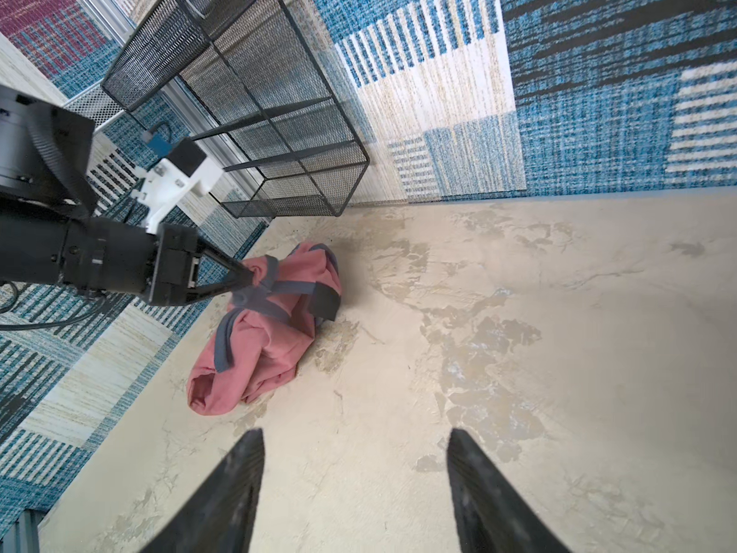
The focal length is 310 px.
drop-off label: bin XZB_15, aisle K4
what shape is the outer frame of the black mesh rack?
boxy, rectangular
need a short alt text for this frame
A robot arm grips a bundle of pink fabric with grey straps on a beige tabletop.
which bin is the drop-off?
XZB_15
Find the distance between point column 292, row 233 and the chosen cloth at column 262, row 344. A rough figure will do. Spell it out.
Thirty-five centimetres.
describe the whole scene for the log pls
A black robot arm on the left is pinching a crumpled pink fabric item with grey straps on a worn beige surface. A black wire mesh rack stands behind it, against a blue and white patterned backdrop. Two dark gripper fingers poke in at the bottom edge, and most of the surface on the right is clear.
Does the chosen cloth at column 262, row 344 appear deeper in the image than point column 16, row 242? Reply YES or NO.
YES.
